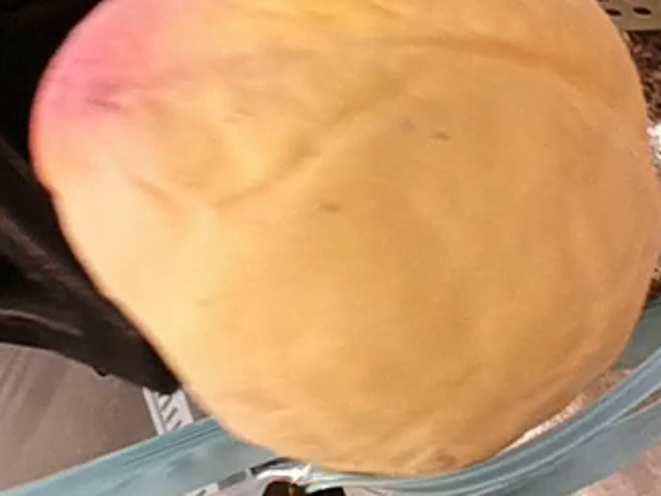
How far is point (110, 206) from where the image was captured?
68mm

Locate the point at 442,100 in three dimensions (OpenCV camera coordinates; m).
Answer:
(0.010, -0.013, 0.061)

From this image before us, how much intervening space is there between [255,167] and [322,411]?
0.081 feet

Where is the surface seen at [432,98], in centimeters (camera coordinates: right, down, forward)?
(0.9, -1.3, 6.1)

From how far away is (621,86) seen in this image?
7.2 cm

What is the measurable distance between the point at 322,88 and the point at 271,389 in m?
0.03

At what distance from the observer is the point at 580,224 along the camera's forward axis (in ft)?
0.21

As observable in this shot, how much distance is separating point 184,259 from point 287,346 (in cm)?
1.3

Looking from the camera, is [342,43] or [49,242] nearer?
[342,43]

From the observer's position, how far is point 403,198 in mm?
61

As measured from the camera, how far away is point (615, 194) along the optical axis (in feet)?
0.22

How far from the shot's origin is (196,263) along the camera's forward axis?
64mm

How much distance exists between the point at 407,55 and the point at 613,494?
0.844 ft

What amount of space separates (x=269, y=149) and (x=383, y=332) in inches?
0.76

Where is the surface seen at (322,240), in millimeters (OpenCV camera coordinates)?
(-1, -1, 61)

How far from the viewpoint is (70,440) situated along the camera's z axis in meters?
0.56

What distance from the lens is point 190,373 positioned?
72 mm

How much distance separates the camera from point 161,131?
6.4 centimetres

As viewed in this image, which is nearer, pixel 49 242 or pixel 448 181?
pixel 448 181

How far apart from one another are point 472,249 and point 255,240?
0.76 inches
